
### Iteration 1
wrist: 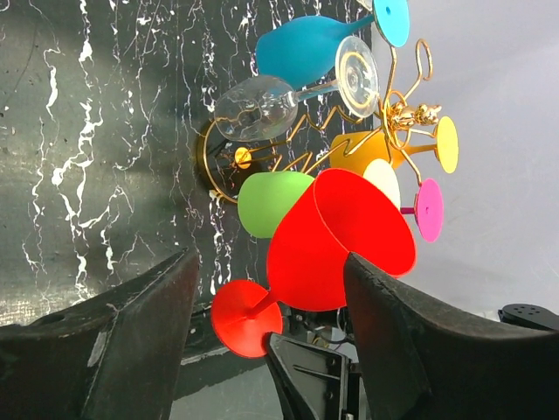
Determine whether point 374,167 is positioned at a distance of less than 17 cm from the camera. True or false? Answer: false
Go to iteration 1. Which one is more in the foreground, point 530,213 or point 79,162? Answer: point 79,162
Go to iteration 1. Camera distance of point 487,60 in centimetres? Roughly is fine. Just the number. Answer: 78

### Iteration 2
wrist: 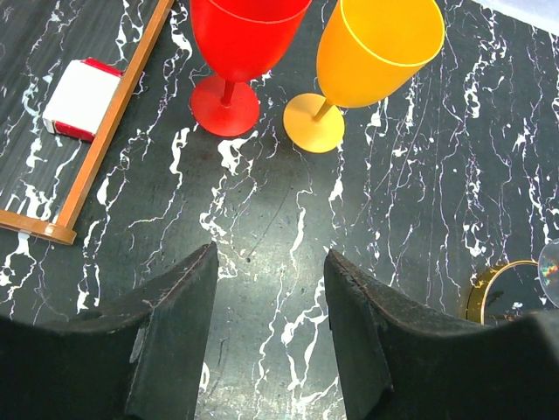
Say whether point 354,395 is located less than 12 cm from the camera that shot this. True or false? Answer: true
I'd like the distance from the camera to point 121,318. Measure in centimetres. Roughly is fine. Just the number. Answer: 7
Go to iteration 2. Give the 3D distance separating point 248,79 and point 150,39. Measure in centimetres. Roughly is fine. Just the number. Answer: 13
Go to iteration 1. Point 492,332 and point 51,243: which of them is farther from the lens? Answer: point 51,243

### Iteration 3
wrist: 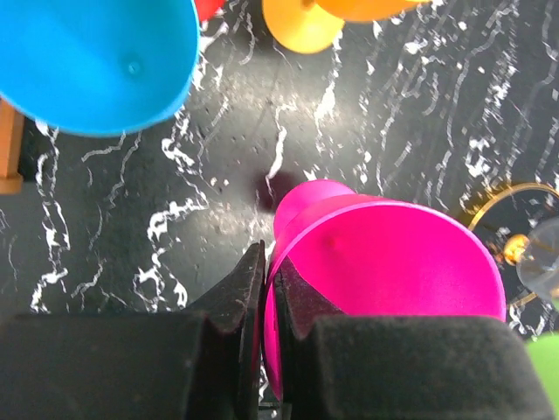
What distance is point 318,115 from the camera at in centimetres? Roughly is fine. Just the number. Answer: 32
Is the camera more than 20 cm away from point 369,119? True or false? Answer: true
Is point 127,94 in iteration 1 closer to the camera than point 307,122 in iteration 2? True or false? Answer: false
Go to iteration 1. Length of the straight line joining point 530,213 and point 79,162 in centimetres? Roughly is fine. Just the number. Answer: 83
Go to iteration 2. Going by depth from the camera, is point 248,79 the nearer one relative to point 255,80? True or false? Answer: true
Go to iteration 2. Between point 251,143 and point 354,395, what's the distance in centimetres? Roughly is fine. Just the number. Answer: 31
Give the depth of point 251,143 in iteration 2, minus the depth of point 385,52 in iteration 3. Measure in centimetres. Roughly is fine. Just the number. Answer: 6
